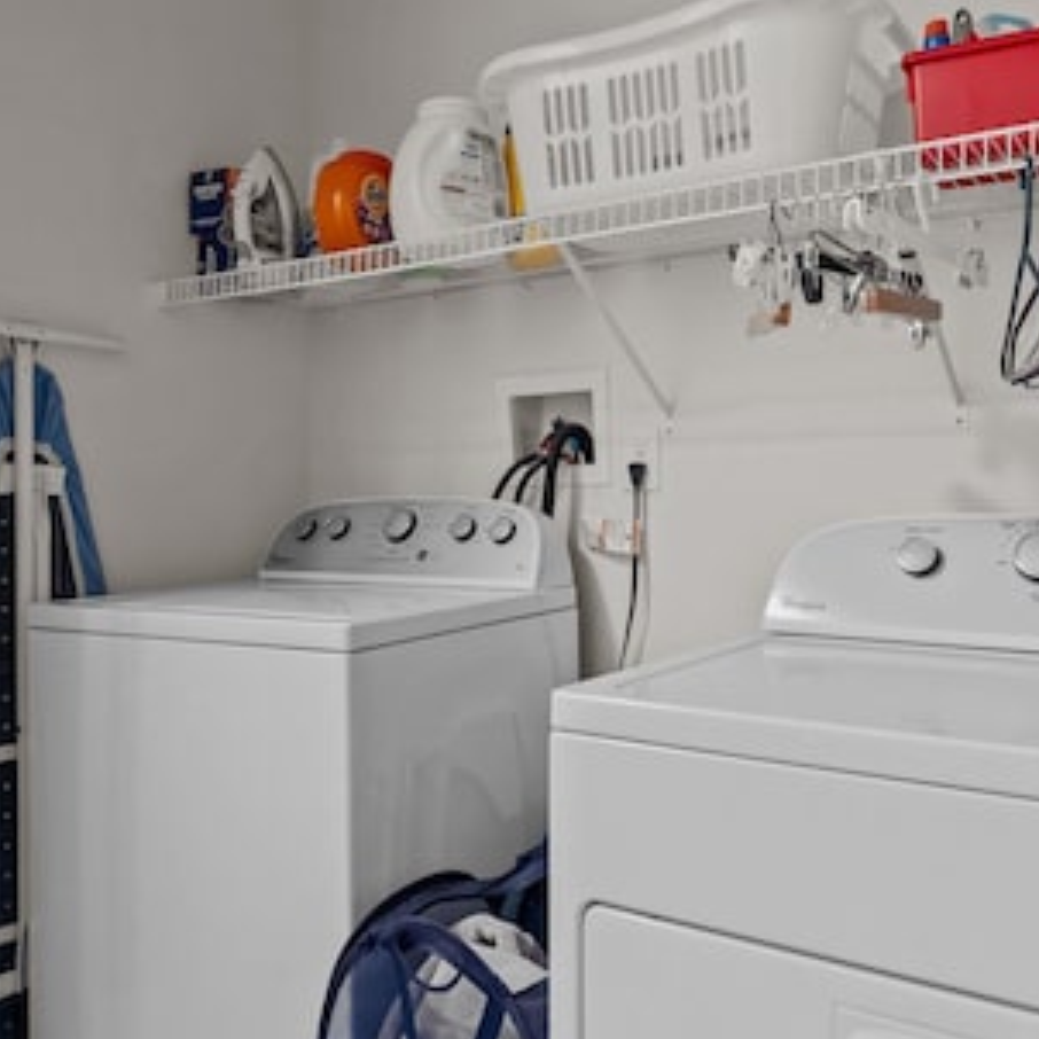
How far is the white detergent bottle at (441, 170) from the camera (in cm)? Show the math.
Edge pixels: (446, 95), (446, 238)
Physical span ≈ 24.6 cm
Span in the image = 238 − 95 = 143 px
Focal length ≈ 1120 px
Distance = focal length × physical span / span in the image = 1120 × 24.6 / 143 = 192.7 cm
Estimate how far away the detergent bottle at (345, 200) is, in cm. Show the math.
Edge pixels: (350, 145), (350, 250)
Physical span ≈ 19.5 cm
Span in the image = 250 − 145 = 105 px
Distance = focal length × physical span / span in the image = 1120 × 19.5 / 105 = 208.0 cm
